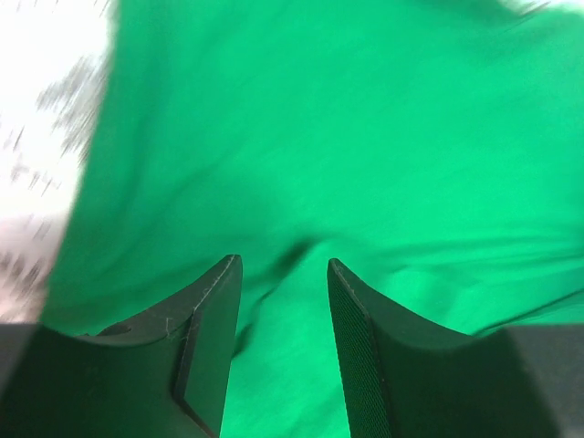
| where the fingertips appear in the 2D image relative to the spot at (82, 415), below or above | above |
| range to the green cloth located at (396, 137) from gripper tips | 4 in |
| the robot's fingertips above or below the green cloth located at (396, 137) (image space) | below |
